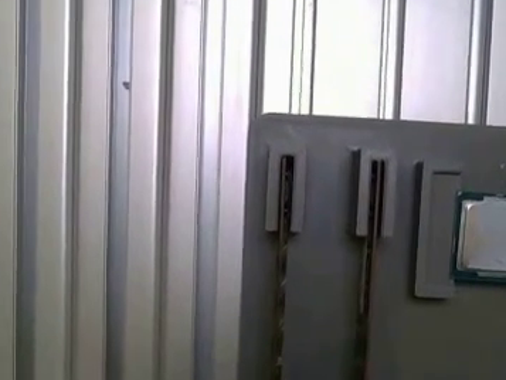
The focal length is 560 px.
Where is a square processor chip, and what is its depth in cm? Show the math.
Position in the image: (496, 224)
Edges: (492, 283), (499, 195)
Size in the image = sqrt((499 - 492)^2 + (283 - 195)^2) = 88 px
True size: about 3.7 cm
Depth = focal length * true size / size in the image = 560 * 3.7 / 88 = 23.5 cm
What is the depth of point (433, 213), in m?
0.234
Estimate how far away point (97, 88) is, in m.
0.243
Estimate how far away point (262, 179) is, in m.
0.241
